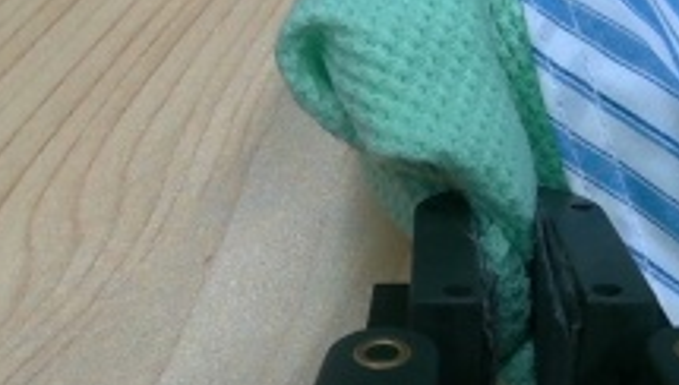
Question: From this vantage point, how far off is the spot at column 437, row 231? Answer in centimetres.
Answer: 9.2 cm

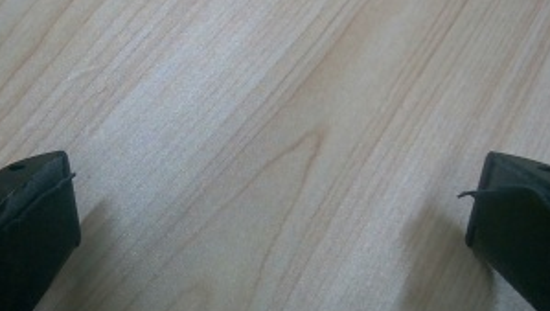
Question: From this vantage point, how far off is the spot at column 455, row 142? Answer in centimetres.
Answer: 11.2 cm

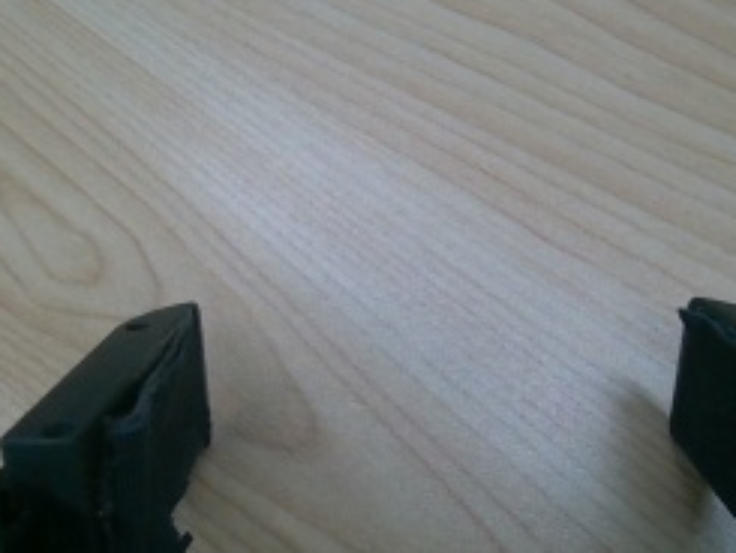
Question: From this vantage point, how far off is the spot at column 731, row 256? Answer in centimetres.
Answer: 11.9 cm

